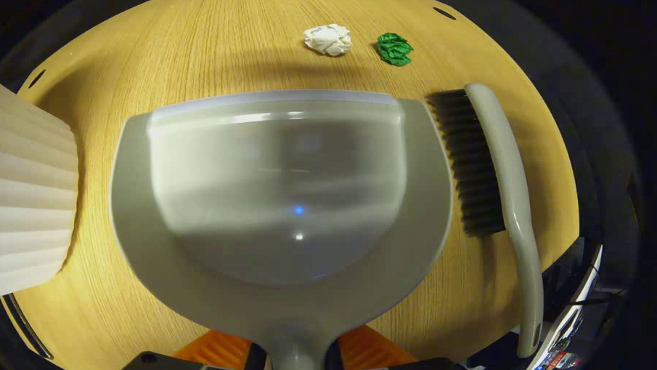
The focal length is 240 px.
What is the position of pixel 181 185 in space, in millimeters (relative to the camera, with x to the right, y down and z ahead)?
(-97, -2, 132)

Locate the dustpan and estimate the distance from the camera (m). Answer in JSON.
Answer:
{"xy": [278, 192], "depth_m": 0.144}

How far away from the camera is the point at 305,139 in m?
0.152

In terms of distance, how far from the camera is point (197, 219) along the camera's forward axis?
13.0 centimetres

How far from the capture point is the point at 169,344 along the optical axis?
103 millimetres

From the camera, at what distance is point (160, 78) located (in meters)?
0.143

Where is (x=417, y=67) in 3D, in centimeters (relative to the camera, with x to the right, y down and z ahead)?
(10.1, -14.6, 20.5)

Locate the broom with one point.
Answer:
[507, 192]

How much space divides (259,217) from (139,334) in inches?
6.24

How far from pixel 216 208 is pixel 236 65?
137mm

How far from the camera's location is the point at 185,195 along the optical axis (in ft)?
0.431

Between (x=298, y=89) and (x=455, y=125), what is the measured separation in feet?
0.471

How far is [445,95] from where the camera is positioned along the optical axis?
18.8 cm

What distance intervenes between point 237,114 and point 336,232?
0.373ft

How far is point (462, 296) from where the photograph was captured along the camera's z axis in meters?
0.171

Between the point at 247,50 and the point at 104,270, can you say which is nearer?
the point at 104,270

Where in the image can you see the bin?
(13, 199)

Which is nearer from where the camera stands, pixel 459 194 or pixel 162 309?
pixel 162 309

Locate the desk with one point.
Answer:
(234,39)

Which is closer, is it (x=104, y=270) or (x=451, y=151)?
(x=104, y=270)

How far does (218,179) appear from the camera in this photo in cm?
13.7
